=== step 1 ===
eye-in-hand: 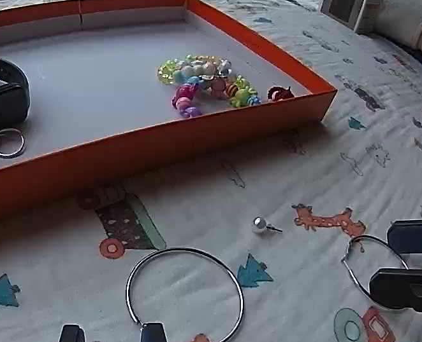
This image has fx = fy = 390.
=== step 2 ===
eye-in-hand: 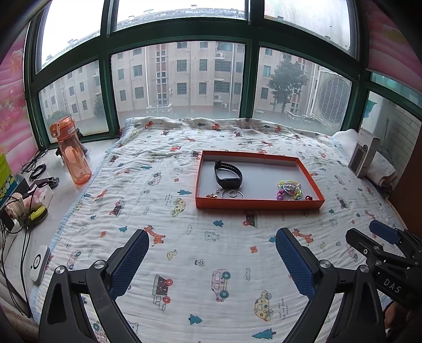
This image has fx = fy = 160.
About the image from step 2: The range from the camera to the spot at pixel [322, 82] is 20.7 in.
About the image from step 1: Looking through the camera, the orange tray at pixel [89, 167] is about 6.8 in away.
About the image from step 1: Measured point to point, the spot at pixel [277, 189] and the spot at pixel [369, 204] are 2.7 in apart.
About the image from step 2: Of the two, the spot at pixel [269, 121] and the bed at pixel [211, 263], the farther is the spot at pixel [269, 121].
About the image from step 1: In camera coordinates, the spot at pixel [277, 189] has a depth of 8.8 in.
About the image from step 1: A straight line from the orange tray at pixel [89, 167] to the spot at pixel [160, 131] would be 1.5 in long.
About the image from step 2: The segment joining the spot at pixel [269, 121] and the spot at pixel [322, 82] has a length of 14.5 in.
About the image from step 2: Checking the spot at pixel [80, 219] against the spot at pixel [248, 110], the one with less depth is the spot at pixel [80, 219].
